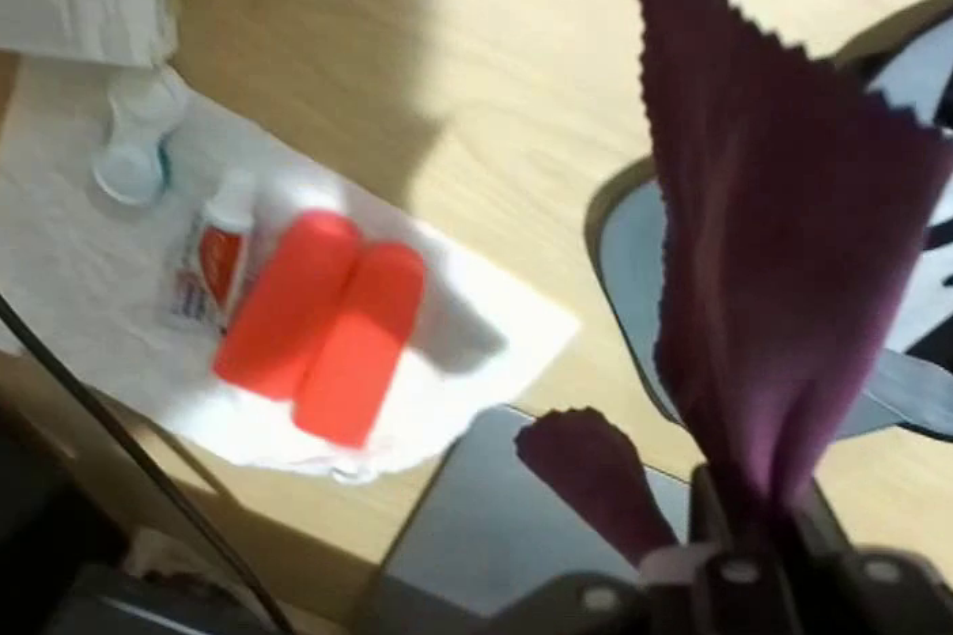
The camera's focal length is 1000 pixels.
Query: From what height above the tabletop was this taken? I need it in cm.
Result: Roughly 45.2 centimetres
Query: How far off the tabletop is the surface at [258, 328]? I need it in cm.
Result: Roughly 1.7 centimetres
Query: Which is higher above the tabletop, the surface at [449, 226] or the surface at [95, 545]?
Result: The surface at [95, 545]
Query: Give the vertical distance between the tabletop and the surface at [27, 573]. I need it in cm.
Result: Roughly 4.7 centimetres
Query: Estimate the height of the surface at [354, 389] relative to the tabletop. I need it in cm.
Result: Roughly 1.7 centimetres
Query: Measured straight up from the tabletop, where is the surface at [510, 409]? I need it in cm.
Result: Roughly 0.0 centimetres
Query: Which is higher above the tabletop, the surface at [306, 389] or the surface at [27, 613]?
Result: The surface at [27, 613]
